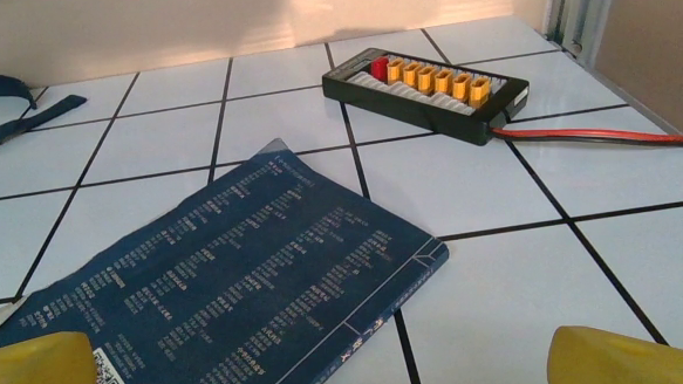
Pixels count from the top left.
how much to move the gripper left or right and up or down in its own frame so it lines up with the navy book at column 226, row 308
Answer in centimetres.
Left by 4.0 centimetres and down by 7.3 centimetres.

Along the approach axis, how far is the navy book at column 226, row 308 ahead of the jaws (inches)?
Around 3.8 inches.

